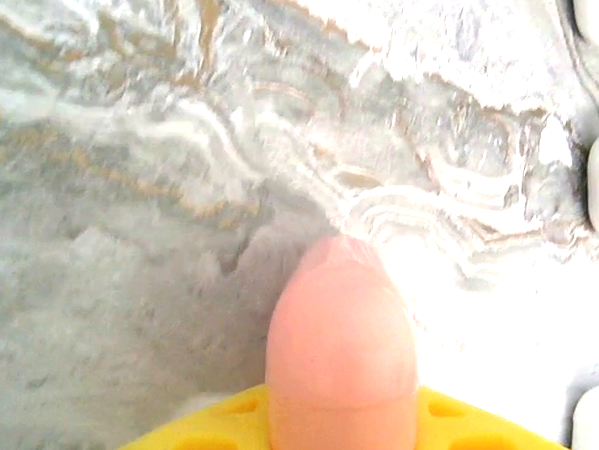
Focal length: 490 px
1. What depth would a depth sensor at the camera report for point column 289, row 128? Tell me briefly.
0.116 meters or so.
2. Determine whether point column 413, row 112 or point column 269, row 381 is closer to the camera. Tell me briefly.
Should be point column 269, row 381.
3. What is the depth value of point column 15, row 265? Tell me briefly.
Close to 0.087 meters.
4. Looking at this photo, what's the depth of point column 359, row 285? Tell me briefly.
Around 0.070 meters.
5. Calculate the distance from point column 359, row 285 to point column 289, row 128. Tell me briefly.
The distance is about 0.057 meters.
